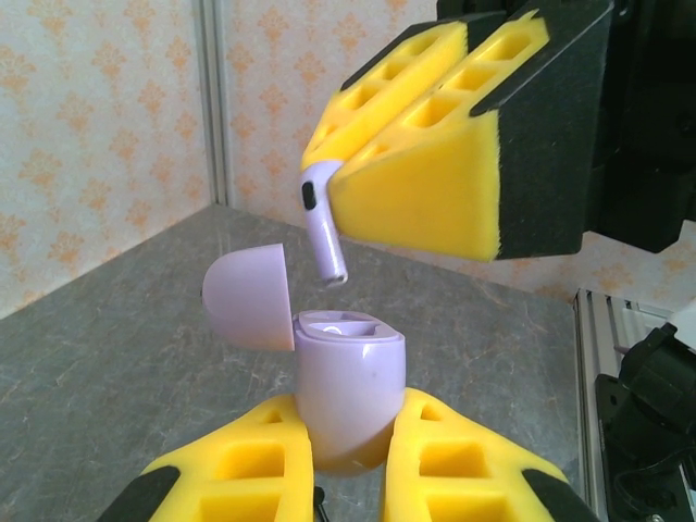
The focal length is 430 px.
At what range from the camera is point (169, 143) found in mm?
774

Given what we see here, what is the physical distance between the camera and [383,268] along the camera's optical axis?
2.394ft

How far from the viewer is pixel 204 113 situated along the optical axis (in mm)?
829

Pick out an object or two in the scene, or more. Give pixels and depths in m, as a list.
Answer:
- lilac earbud [323, 223]: 0.095 m
- lilac charging case [348, 375]: 0.071 m

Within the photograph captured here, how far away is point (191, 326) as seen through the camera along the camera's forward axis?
0.568m

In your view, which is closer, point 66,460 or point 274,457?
point 274,457

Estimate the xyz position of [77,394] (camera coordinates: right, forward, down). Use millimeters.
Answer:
(-289, 463, 144)

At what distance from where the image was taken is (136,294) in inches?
24.33

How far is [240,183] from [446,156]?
871 millimetres

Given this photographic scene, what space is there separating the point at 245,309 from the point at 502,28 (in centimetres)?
8.9

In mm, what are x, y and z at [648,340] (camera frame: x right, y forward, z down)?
(287, 398, 74)

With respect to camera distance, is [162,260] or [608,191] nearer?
[608,191]

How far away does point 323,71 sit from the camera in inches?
28.66

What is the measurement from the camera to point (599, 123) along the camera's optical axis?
0.108 metres

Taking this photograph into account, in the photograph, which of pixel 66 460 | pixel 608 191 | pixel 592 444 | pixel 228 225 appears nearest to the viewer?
pixel 608 191

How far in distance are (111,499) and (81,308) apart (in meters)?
0.300

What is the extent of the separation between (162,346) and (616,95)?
1.769ft

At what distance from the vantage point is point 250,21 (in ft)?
2.418
